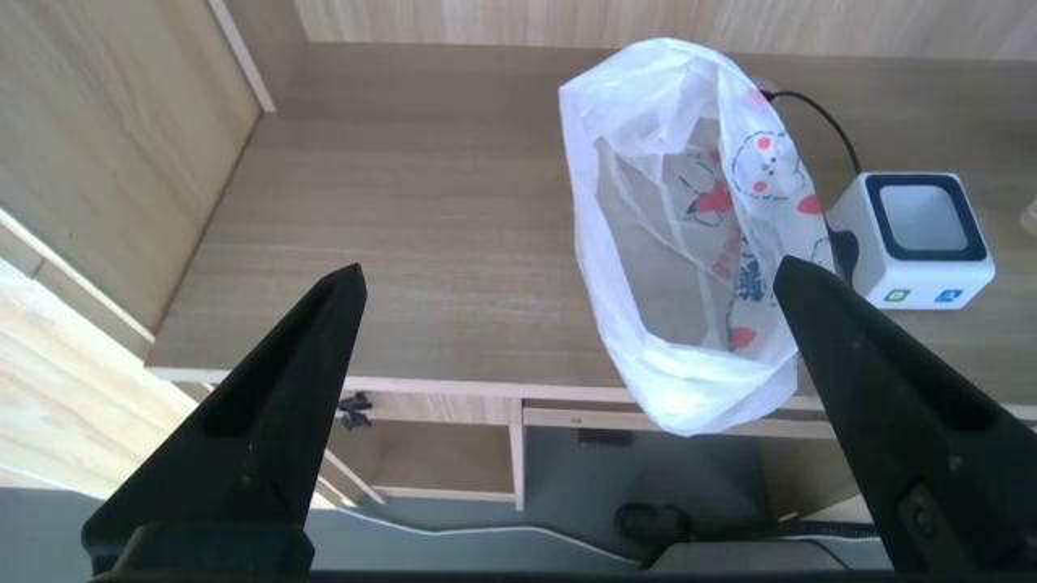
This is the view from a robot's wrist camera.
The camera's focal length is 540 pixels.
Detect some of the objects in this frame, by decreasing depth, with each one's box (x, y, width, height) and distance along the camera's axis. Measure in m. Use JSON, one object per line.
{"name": "black cable", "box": [757, 518, 123, 21], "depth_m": 1.041}
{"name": "white plastic bag", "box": [559, 39, 274, 397], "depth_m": 0.557}
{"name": "white square device", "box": [826, 172, 169, 137], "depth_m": 0.455}

